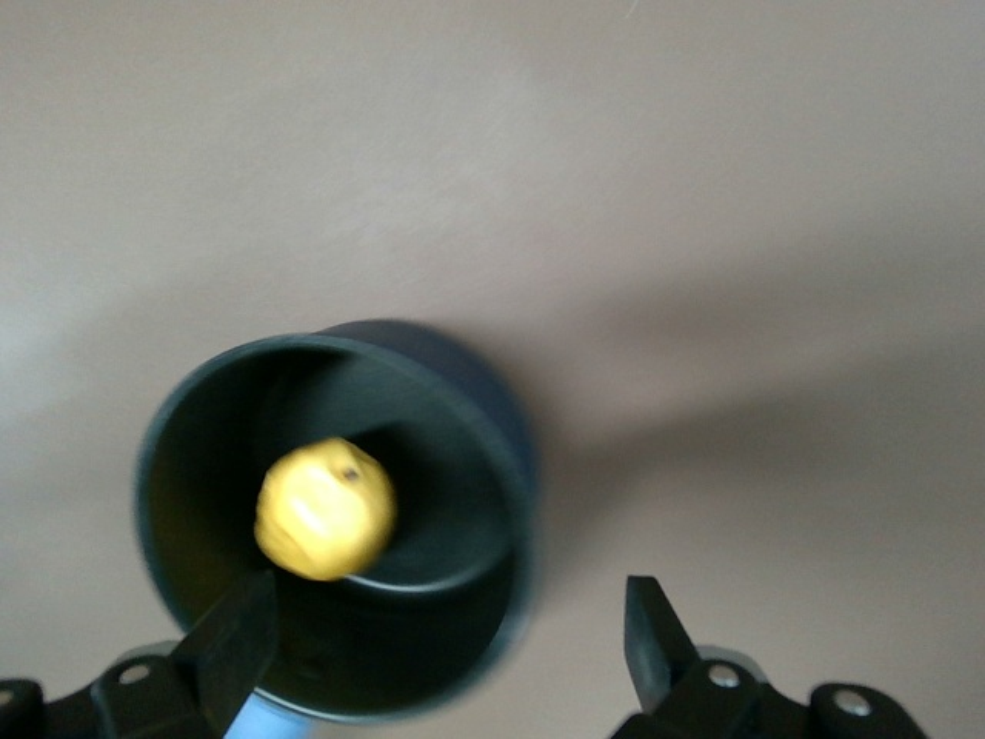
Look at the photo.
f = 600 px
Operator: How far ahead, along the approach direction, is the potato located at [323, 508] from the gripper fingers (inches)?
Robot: 4.4 inches
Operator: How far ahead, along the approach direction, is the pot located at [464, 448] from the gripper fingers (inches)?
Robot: 5.7 inches
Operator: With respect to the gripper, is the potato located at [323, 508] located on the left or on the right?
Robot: left
